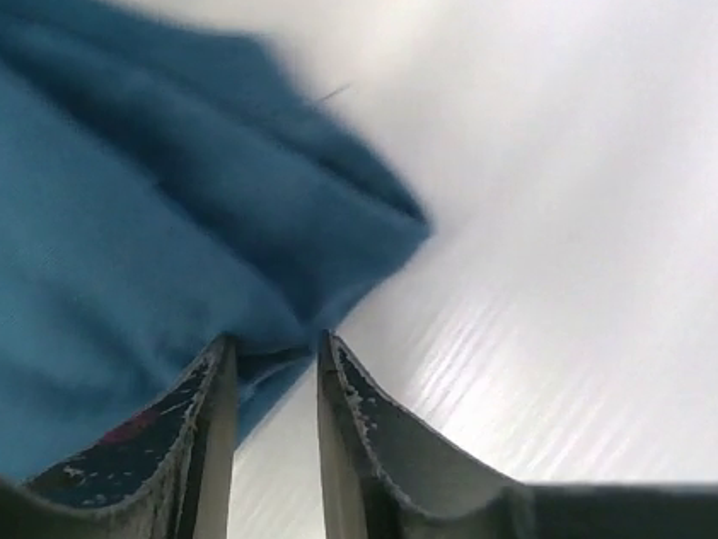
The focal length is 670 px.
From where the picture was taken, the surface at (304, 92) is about 0.157 meters away.
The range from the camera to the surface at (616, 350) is 0.170 meters.
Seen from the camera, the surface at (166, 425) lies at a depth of 0.092 meters.
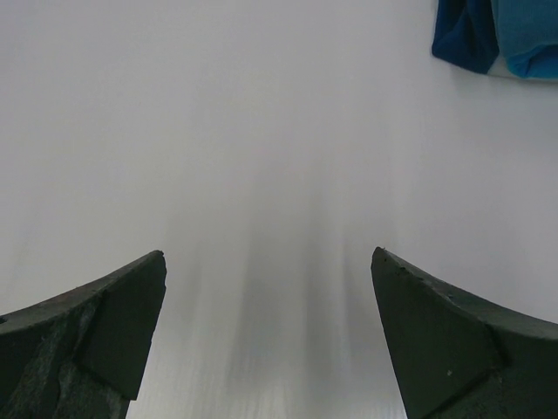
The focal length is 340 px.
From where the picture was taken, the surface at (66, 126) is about 0.298 meters away.
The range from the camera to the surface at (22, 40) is 0.355 meters.
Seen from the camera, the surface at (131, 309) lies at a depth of 0.111 meters.
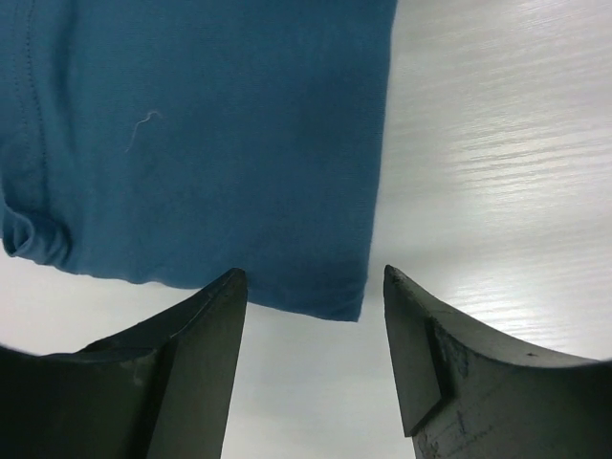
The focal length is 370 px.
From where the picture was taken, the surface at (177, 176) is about 0.179 meters away.
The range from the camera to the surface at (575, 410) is 0.044 meters.
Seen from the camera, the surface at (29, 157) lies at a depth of 0.191 meters.
